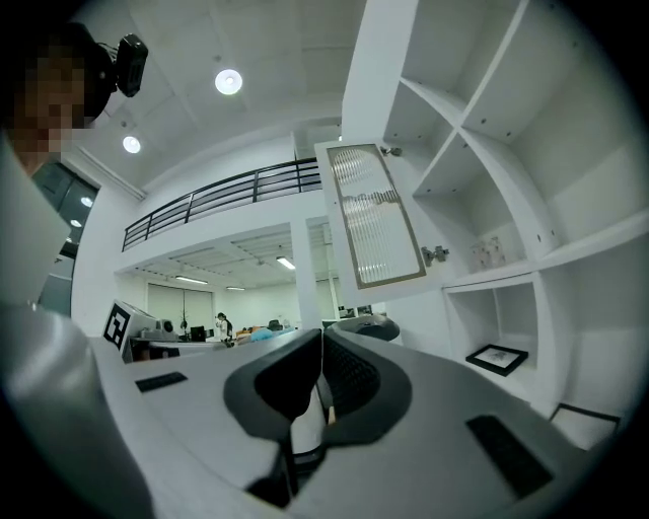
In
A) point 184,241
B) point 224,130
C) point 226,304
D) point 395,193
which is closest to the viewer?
point 395,193

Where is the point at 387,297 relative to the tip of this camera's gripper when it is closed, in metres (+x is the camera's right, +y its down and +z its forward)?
(0.177, 0.060, 0.284)

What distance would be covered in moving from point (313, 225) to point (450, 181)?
1.832 metres

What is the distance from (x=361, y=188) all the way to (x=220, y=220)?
7.769 ft

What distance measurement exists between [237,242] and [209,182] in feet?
5.143

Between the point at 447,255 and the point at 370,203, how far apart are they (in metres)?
0.298

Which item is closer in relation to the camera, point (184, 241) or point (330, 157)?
point (330, 157)

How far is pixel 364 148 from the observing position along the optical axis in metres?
0.534

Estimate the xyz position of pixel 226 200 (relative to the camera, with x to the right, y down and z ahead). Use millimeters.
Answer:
(-1744, -988, 2362)

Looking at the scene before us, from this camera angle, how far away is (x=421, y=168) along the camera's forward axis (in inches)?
19.61

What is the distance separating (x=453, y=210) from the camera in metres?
0.442

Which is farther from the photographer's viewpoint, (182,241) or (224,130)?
(224,130)

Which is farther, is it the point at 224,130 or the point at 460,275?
the point at 224,130

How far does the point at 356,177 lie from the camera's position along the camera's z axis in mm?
499

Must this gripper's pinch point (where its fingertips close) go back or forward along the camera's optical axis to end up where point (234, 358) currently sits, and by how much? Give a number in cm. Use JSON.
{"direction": "back", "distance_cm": 5.4}

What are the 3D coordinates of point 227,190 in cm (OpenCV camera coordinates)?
(-178.4, -120.8, 241.0)

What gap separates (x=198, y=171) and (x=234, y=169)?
118.6 centimetres

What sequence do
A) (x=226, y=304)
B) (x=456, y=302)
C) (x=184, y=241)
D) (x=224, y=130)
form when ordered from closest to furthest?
1. (x=456, y=302)
2. (x=184, y=241)
3. (x=224, y=130)
4. (x=226, y=304)

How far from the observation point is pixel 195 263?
3.134m

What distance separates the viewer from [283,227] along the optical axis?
6.808 feet

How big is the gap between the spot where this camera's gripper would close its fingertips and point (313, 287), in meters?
1.660

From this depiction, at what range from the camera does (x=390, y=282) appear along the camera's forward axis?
40.2 centimetres

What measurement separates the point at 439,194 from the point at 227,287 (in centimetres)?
595.9

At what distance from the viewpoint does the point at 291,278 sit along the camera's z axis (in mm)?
4984

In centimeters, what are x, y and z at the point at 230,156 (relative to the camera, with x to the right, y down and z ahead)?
(-216.6, -228.3, 283.1)

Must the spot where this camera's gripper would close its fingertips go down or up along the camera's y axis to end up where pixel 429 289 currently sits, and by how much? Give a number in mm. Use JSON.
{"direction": "down", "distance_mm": 44}

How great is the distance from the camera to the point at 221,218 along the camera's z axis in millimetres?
2072
